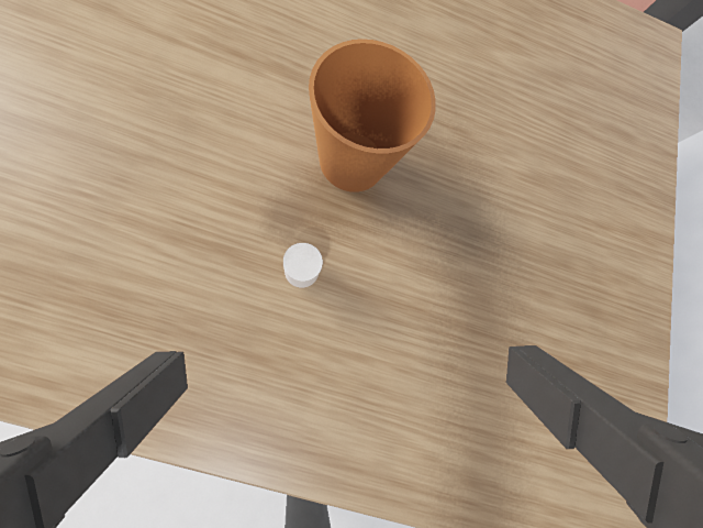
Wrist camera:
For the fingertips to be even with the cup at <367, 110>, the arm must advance 17.1 cm.
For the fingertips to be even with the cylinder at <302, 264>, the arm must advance 11.3 cm.
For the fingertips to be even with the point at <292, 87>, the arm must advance 20.4 cm.
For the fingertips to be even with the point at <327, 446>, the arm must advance 10.0 cm.
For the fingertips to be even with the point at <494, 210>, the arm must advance 19.1 cm.
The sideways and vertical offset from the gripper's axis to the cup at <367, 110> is 1.7 cm right and 12.6 cm up.
